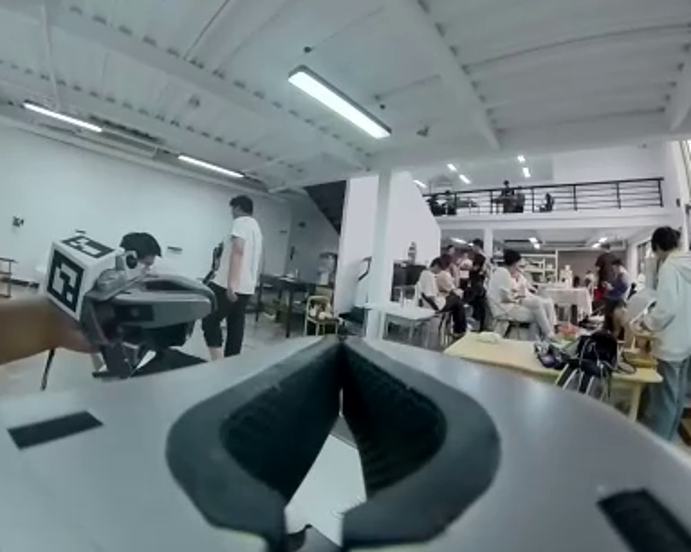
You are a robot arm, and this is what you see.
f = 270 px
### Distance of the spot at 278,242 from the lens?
In camera coordinates, the spot at 278,242 has a depth of 5.16 metres.

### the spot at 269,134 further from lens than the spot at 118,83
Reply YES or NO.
YES

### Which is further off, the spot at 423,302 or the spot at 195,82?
As for the spot at 423,302 and the spot at 195,82, the farther away is the spot at 423,302.

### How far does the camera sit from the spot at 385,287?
The distance between the lens and the spot at 385,287 is 3.68 metres.

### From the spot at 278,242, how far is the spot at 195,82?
The vector from the spot at 278,242 to the spot at 195,82 has a length of 3.46 metres.

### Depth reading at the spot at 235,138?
The distance from the camera to the spot at 235,138 is 3.52 metres.

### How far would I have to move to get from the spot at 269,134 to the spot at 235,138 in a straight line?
The straight-line distance between the spot at 269,134 and the spot at 235,138 is 0.65 metres.

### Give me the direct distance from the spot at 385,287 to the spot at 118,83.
The Euclidean distance from the spot at 385,287 to the spot at 118,83 measures 4.18 metres.

